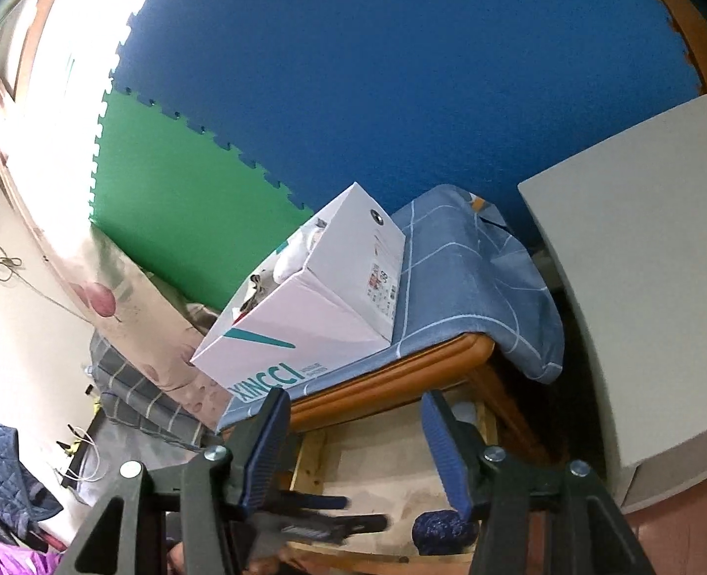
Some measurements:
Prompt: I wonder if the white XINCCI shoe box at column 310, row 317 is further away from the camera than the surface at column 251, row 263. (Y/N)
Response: N

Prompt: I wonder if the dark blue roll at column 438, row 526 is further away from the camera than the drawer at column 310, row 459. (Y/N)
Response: N

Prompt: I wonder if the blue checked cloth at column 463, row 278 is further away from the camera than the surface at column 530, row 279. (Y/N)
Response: N

